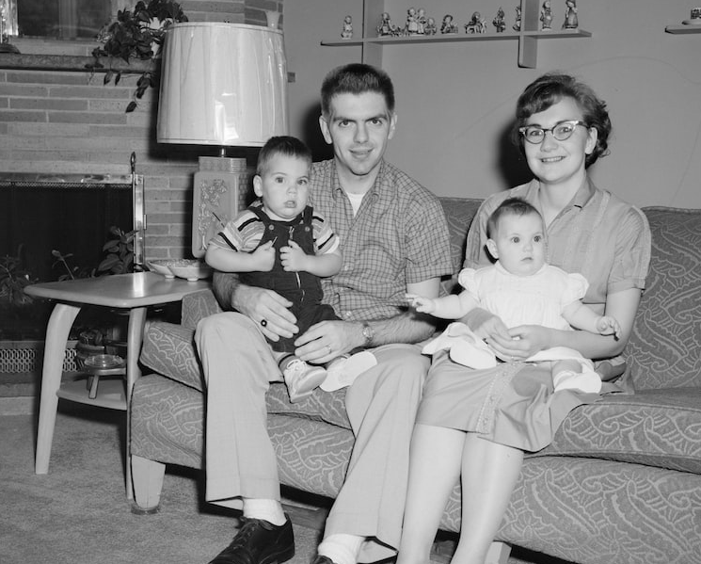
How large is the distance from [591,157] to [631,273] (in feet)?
1.06

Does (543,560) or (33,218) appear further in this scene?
(33,218)

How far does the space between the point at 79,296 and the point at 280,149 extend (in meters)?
0.73

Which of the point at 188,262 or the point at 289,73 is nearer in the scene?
the point at 188,262

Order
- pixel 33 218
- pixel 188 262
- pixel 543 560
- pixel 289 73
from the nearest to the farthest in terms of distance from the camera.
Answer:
1. pixel 543 560
2. pixel 188 262
3. pixel 33 218
4. pixel 289 73

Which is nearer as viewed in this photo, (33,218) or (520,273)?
(520,273)

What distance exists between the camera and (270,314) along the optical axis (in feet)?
6.98

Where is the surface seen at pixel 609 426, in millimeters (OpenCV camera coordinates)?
(489, 272, 1827)

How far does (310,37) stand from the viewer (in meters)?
4.50

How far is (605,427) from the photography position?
1830mm

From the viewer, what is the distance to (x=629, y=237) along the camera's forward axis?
2.06 metres

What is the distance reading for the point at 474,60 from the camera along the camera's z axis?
13.4 ft

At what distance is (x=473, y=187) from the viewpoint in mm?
4145

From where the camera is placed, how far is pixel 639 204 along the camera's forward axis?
3.73 meters

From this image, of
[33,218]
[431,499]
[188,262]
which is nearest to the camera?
[431,499]

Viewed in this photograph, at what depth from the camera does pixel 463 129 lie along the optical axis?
13.6 ft

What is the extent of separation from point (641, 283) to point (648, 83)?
1.87 metres

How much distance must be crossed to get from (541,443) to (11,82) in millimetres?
2820

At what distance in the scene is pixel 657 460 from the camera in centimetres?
180

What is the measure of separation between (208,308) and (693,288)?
3.88ft

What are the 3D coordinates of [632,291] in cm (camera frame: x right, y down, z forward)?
(59, 2, 204)

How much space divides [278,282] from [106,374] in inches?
33.5

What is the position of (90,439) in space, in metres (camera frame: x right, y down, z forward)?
(-0.83, 0.50, 3.10)
